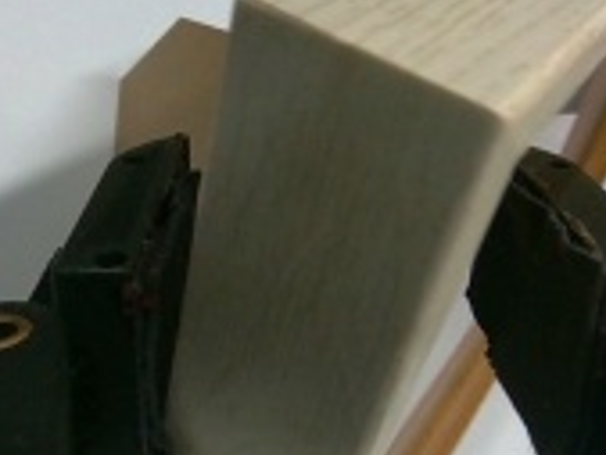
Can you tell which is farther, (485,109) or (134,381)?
(134,381)

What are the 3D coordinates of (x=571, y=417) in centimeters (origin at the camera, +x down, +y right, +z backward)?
(1.8, 2.6, -7.7)

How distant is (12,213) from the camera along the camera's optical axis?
0.251 metres

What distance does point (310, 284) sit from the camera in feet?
0.228

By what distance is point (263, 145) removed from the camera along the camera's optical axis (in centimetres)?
6.5

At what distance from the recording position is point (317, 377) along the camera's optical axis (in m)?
0.075

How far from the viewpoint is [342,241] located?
0.065 m

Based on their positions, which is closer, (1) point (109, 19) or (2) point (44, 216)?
(2) point (44, 216)

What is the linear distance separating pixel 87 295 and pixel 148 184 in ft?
0.073

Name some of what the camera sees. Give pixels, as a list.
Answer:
- small wooden prop (166, 80)

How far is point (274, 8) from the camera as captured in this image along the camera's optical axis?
6.1 cm

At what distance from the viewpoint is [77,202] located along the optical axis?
0.874ft

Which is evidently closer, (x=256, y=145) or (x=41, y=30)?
(x=256, y=145)

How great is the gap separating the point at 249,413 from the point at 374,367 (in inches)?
0.69

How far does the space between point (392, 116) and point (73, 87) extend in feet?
0.854

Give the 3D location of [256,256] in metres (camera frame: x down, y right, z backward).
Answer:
(0.003, -0.004, -0.071)

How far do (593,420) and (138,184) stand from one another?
55 millimetres

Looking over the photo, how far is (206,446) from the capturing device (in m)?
0.087
